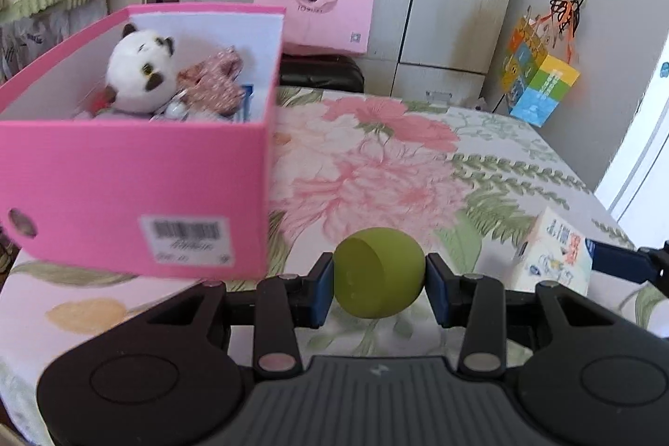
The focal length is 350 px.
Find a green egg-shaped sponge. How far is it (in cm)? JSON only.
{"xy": [379, 265], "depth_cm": 13.1}
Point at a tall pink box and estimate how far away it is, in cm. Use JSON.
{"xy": [96, 187], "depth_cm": 13.1}
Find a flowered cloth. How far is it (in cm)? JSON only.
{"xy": [457, 179], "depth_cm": 34.2}
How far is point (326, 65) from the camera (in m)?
0.888
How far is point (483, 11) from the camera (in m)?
1.046
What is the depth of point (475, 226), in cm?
28.8
